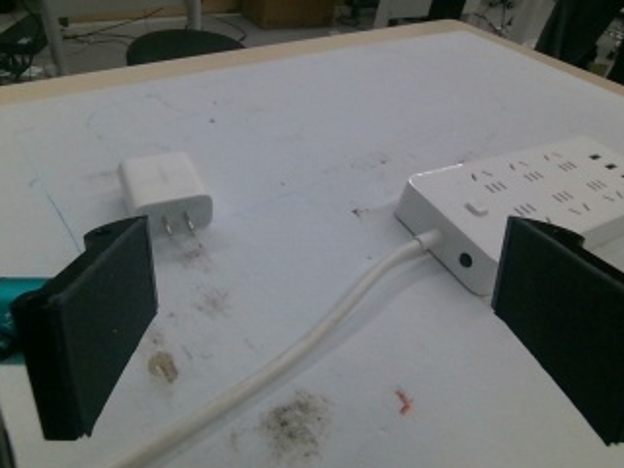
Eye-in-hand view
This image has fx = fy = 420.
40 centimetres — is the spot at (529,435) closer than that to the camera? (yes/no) yes
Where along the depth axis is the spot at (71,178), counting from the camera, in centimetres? about 27.7 centimetres
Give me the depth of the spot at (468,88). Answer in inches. about 20.6 inches
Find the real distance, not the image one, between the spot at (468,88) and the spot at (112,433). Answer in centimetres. about 51.8 centimetres
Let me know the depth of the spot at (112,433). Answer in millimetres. about 164 millimetres
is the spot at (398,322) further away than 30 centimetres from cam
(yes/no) no
